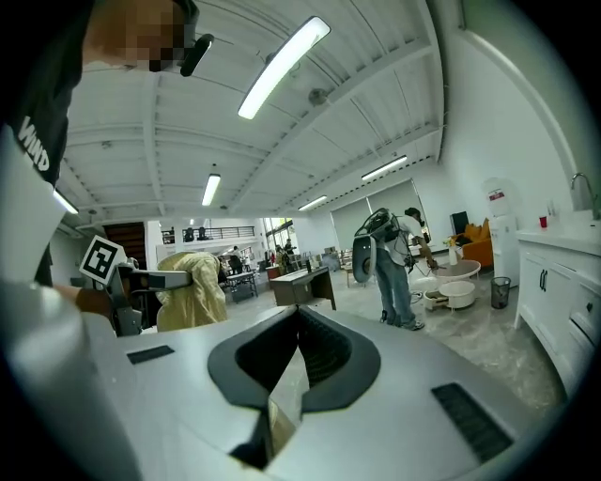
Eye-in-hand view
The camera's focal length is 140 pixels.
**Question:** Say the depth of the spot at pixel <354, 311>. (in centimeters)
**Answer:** About 192.0 cm.

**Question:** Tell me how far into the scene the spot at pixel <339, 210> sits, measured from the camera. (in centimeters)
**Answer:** About 490.6 cm.

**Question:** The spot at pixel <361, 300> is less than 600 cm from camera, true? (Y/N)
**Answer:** Y.

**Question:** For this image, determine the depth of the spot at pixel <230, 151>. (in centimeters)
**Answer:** About 197.5 cm.

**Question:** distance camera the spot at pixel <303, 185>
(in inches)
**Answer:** About 151.7 in.

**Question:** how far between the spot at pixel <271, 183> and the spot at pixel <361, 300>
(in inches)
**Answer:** About 126.8 in.

